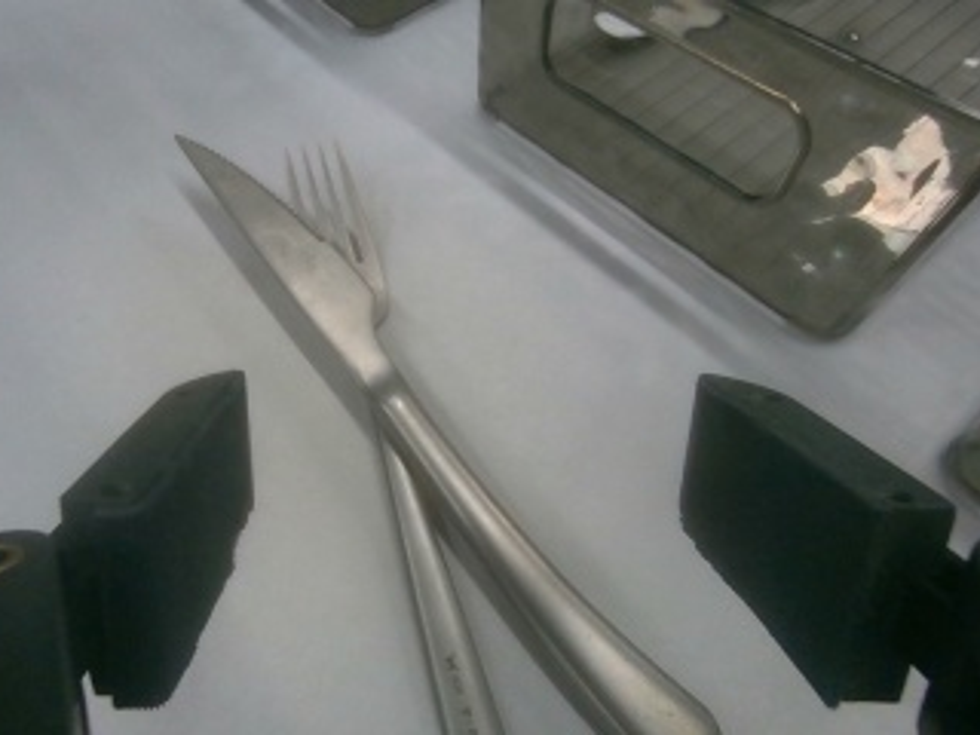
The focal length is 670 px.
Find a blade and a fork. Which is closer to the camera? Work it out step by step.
Blade: at (323, 283), depth ≈ 19.6 cm
Fork: at (332, 212), depth ≈ 22.9 cm
Depths: 19.6 < 22.9
Answer: blade
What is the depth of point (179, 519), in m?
0.07
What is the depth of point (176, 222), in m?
0.23
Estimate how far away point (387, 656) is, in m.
0.16
